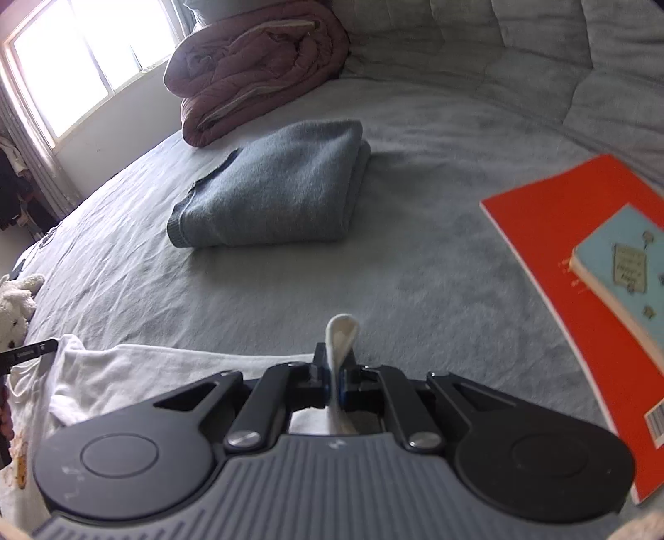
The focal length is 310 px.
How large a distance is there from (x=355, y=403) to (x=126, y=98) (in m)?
2.65

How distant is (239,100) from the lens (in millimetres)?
671

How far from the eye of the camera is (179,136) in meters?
1.03

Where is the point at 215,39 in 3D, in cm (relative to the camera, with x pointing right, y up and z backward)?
(-31.1, 62.0, -58.7)

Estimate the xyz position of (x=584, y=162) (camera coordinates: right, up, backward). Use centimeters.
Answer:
(23.0, 10.5, -20.0)

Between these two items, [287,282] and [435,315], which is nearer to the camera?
[435,315]

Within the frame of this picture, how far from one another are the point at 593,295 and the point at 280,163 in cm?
27.6

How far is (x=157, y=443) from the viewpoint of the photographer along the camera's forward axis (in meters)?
0.05

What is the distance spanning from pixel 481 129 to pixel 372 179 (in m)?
0.14

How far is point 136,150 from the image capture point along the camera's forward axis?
1931 millimetres

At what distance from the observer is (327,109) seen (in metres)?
0.51

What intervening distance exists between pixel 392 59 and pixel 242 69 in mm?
397

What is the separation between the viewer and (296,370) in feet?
0.32

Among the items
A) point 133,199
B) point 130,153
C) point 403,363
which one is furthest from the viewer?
point 130,153

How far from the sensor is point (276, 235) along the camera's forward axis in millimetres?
257

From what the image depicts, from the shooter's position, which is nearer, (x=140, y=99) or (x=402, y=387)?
(x=402, y=387)

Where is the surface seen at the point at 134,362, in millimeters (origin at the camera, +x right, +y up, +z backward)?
(-185, -79, -234)

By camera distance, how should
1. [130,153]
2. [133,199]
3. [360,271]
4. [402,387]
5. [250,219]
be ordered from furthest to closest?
[130,153] → [133,199] → [250,219] → [360,271] → [402,387]

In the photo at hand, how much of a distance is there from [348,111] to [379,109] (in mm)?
71

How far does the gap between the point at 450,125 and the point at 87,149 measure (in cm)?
270.5

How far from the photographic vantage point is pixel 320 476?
47mm

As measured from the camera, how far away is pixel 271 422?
0.207 ft

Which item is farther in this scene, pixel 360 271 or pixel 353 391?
pixel 360 271
